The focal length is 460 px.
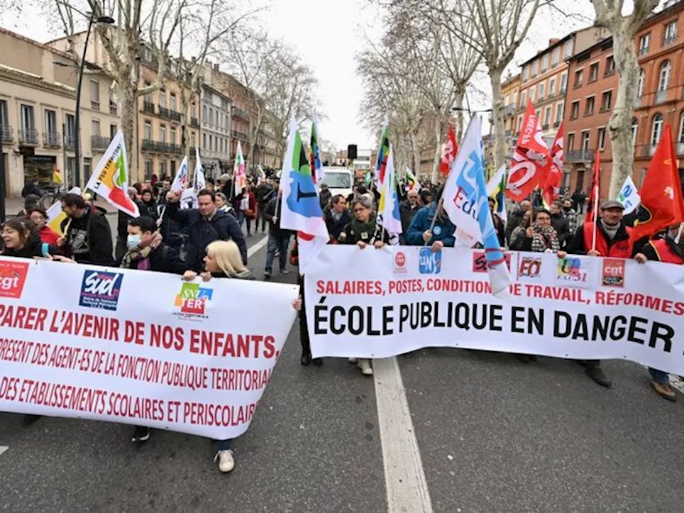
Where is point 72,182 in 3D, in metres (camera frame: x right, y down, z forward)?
(-19.46, -5.32, 32.32)

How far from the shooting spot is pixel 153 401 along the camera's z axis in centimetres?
288

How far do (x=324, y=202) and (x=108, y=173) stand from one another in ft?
20.1

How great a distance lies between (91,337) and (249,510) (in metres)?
1.52

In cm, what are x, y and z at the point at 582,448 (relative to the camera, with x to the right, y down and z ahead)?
(163, 131, 320)

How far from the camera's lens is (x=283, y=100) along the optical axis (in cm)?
4896

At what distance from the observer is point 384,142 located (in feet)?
21.5

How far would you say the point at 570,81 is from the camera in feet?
147

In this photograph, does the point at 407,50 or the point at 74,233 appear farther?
the point at 407,50

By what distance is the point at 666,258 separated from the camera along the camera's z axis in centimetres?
446

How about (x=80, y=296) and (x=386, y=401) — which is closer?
(x=80, y=296)

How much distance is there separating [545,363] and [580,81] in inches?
1829

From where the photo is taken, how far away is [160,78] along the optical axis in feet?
69.1

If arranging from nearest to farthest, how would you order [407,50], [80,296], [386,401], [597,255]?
[80,296], [386,401], [597,255], [407,50]

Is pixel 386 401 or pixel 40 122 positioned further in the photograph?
pixel 40 122

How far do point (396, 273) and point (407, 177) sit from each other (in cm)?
1001

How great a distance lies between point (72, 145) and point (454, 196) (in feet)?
112

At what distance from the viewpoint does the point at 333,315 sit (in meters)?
4.37

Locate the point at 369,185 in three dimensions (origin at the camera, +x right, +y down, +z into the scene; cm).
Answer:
(108, -285, 1852)

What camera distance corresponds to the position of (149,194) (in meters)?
8.75

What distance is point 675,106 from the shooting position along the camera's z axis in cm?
3177

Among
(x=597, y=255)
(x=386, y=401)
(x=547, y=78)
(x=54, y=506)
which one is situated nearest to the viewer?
(x=54, y=506)

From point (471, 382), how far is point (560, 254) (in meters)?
1.58
